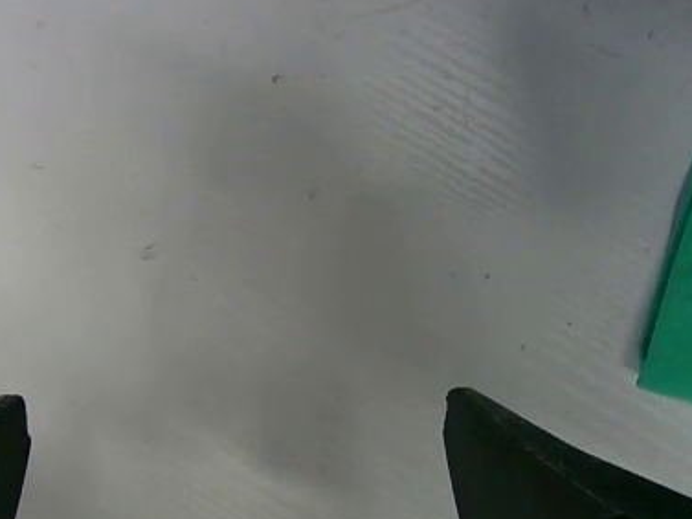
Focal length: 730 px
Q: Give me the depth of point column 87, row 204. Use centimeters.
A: 20.6 cm
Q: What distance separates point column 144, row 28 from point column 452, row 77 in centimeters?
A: 8.8 cm
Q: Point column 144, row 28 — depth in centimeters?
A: 20.7 cm
